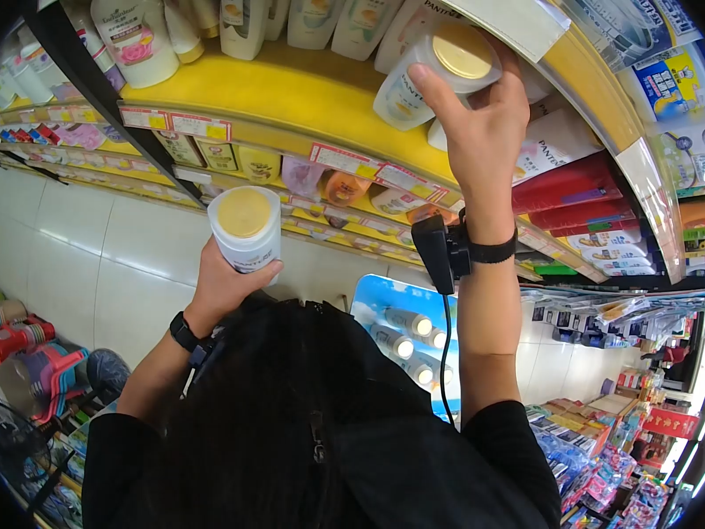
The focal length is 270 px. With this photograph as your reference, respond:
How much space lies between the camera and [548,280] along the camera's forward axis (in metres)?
0.765

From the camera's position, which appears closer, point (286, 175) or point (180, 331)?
point (180, 331)

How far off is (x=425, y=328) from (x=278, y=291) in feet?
2.695

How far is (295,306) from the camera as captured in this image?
0.348 metres

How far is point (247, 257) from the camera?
0.767 feet

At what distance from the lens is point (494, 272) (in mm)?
220

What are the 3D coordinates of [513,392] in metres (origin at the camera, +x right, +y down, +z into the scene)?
(0.175, 0.141, 0.233)

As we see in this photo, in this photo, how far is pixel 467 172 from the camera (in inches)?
6.72

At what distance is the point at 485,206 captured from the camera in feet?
0.600

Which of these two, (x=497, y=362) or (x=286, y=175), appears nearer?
(x=497, y=362)

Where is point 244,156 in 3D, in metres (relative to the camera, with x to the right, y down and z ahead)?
(-0.183, -0.182, 0.408)

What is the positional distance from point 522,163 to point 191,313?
1.389 ft

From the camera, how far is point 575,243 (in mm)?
426

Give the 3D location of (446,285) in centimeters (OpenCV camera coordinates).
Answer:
(8.7, 2.0, 24.0)

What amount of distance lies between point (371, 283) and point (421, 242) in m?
0.644

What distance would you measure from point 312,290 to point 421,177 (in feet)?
3.326

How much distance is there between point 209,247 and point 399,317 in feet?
2.000

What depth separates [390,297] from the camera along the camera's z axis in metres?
0.890

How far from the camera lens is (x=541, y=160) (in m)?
0.234

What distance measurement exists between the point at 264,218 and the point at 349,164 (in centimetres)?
17.5
